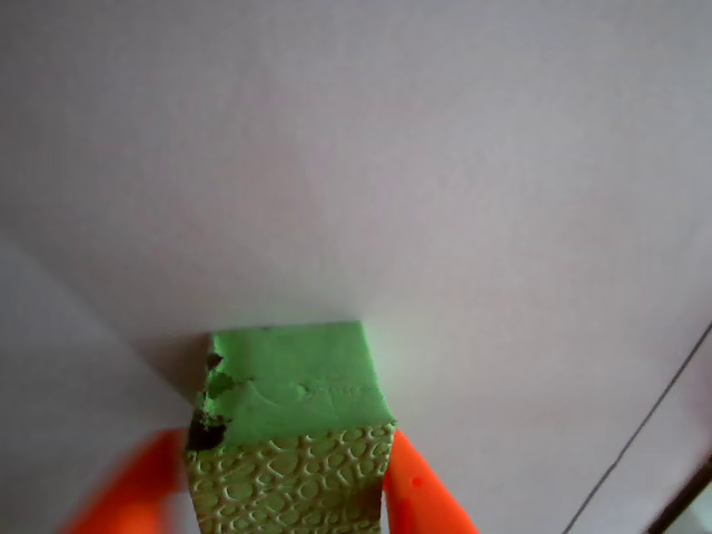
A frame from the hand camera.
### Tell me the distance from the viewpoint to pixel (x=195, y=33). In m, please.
0.065 m.

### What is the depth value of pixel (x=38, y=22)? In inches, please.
2.4 in.

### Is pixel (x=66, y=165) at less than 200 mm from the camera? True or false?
True.

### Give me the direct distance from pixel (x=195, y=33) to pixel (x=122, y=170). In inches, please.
1.1 in.

